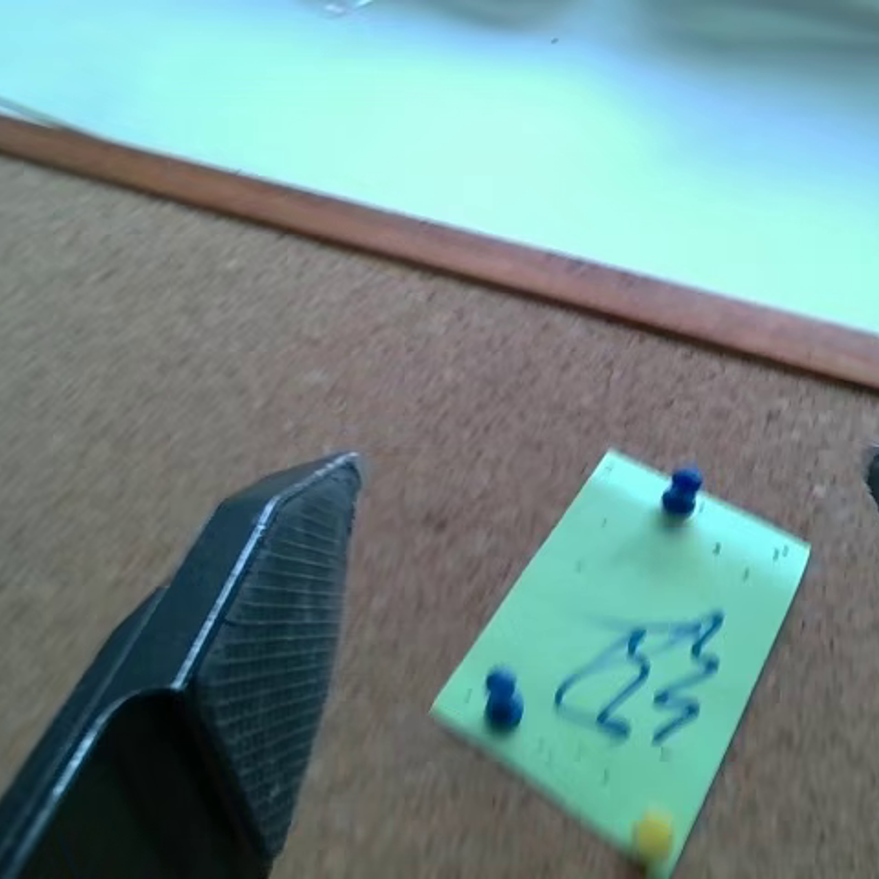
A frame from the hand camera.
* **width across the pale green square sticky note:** 0.053 m
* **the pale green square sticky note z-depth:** 0.153 m
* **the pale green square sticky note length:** 0.075 m
